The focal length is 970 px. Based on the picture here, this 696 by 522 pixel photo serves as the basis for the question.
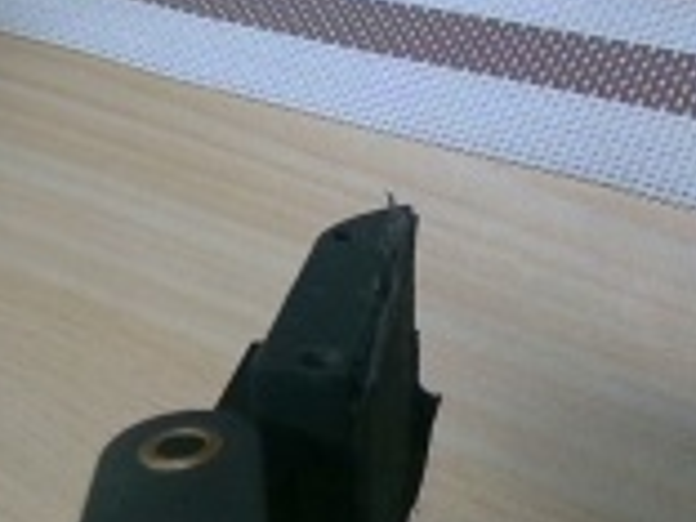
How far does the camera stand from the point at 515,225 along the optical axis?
143mm

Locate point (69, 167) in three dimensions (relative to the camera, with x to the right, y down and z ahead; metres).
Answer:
(-0.050, -0.017, 0.186)

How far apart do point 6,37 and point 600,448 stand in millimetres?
153

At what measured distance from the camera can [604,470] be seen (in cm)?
12.2

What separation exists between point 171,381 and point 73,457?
0.02 m

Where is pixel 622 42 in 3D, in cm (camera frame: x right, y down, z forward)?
(4.4, -3.5, 15.1)

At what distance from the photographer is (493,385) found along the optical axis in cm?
13.3

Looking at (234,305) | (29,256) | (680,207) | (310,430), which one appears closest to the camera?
(310,430)

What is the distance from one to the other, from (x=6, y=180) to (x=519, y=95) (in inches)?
3.87

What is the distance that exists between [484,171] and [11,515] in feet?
0.29

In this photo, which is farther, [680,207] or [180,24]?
[180,24]

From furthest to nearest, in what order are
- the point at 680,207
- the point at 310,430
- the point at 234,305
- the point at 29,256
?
the point at 29,256 → the point at 234,305 → the point at 680,207 → the point at 310,430

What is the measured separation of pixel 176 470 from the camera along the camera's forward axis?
69mm

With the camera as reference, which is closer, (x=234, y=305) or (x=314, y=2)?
(x=234, y=305)

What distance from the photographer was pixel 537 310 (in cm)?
13.6

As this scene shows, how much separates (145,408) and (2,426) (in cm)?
2.5

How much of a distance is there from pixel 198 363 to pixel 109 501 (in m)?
0.09

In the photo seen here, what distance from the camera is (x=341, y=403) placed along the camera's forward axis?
72 millimetres

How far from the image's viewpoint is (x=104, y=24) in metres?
0.20

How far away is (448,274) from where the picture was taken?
144 millimetres

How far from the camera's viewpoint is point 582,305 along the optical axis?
133 mm

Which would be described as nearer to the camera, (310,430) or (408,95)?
(310,430)

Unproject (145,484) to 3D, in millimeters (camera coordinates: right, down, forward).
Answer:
(-13, 15, 68)
